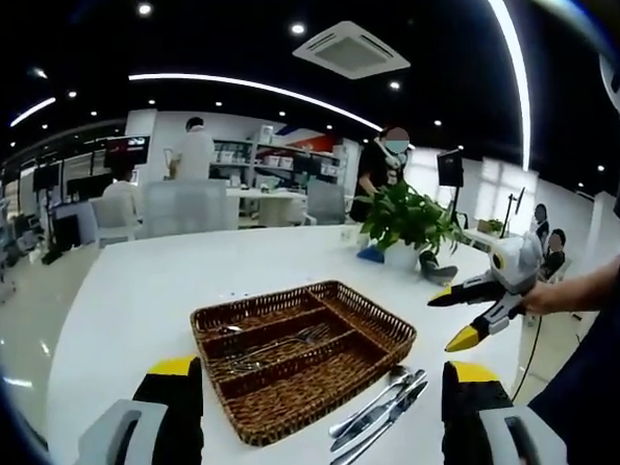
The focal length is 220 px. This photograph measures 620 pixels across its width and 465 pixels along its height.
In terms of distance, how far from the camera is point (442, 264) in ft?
2.988

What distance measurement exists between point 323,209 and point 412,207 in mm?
1618

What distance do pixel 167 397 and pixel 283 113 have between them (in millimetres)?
5450

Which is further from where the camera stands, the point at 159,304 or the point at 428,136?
the point at 428,136

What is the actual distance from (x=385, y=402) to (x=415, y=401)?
53mm

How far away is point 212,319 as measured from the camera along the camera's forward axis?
355 millimetres

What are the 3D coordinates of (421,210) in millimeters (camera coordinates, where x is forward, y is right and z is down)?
(646, 358, -79)

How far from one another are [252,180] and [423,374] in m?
4.457

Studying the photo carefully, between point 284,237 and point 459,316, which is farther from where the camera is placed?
point 284,237

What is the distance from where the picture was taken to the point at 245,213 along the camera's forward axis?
167.30 inches

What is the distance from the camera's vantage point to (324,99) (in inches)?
145.30

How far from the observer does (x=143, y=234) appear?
2.641ft

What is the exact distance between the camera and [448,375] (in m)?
0.075

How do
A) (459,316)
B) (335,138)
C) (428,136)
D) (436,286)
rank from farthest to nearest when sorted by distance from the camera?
(335,138) → (428,136) → (436,286) → (459,316)

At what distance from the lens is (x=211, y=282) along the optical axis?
0.534m

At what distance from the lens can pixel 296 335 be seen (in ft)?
1.230

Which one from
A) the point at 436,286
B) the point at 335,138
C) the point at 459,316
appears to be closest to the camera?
the point at 459,316

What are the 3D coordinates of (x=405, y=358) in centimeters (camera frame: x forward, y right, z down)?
(33.6, 17.9, 23.3)

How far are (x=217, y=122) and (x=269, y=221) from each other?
2.724 m

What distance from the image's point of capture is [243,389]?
230 millimetres

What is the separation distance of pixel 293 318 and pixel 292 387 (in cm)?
13.0

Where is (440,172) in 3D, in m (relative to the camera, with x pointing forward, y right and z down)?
(1.940, 1.329, -0.658)

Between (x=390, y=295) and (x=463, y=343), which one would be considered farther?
(x=390, y=295)
